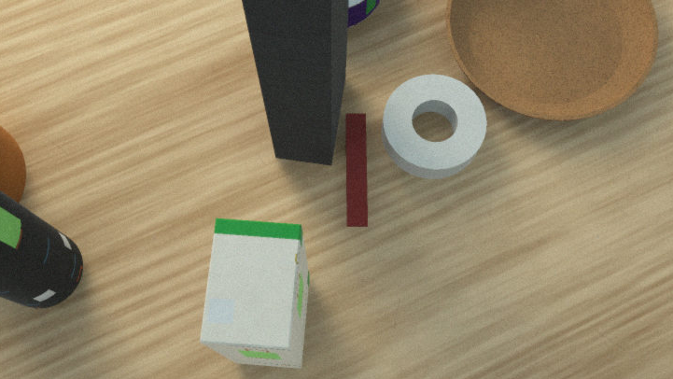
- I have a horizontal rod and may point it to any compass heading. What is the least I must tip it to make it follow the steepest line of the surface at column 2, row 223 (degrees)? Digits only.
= 90
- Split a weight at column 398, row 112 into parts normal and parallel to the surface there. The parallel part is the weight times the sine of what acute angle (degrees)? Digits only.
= 0
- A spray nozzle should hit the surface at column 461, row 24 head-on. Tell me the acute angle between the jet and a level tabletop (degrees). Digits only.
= 58
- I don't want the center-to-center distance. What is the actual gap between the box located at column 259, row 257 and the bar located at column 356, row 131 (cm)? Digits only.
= 4.3
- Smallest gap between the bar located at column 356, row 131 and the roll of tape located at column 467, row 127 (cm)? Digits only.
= 1.1
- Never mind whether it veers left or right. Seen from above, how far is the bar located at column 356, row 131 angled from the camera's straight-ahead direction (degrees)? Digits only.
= 1
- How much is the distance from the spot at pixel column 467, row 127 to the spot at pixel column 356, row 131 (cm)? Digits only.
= 7.8
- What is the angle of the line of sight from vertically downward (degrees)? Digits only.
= 19
